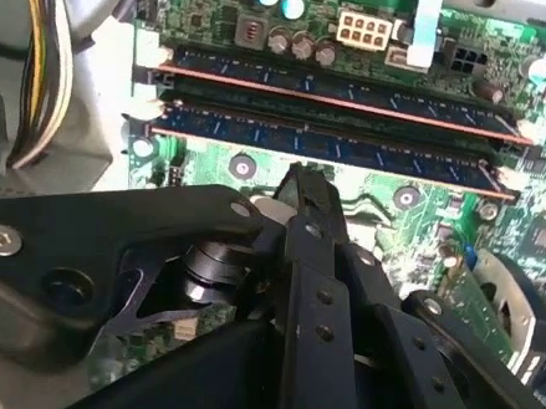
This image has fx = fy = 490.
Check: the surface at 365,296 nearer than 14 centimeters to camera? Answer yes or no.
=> Yes
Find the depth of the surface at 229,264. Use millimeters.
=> Looks like 107 millimeters.
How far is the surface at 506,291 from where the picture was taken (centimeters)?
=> It's roughly 18.8 centimeters from the lens.
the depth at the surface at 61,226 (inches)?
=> Close to 3.1 inches.
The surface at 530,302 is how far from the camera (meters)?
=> I'd say 0.175 meters.
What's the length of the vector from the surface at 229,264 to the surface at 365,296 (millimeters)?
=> The distance is about 30 millimeters.
